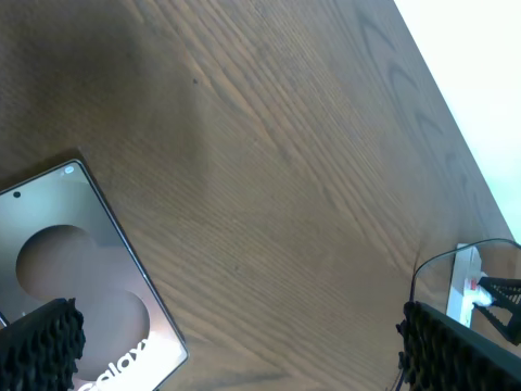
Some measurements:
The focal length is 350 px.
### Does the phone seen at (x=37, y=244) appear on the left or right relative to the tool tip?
left

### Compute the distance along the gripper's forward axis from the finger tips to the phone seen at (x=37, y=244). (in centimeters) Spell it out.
ten centimetres

